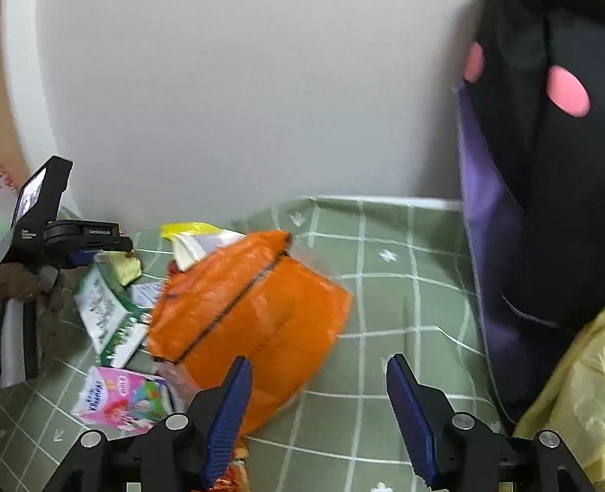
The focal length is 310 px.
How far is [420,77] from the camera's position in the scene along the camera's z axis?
0.781 feet

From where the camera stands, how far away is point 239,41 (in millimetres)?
250

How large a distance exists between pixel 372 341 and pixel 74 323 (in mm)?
346

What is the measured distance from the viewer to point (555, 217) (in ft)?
0.523

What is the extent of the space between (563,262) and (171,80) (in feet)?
1.313

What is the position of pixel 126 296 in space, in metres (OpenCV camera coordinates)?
(-0.185, 0.046, 0.281)

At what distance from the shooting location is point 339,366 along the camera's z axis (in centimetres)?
23.3

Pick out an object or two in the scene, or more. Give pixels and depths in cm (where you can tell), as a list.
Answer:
- plain white wall [245,75]: 27.2 cm
- green checked tablecloth [368,300]: 24.1 cm
- black Kitty-print bag [592,175]

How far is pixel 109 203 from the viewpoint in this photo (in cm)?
40.6

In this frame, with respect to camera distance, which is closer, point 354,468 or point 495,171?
point 354,468

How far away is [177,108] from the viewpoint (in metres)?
0.304

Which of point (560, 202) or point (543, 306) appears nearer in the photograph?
point (560, 202)

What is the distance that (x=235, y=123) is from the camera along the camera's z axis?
0.305 meters

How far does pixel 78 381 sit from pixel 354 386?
0.276 meters

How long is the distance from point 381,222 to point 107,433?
1.054 feet

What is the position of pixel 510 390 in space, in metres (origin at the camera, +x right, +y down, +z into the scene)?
(0.175, 0.116, 0.195)

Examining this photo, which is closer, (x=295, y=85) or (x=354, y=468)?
(x=354, y=468)

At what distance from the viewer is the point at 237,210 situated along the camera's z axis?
0.368 metres
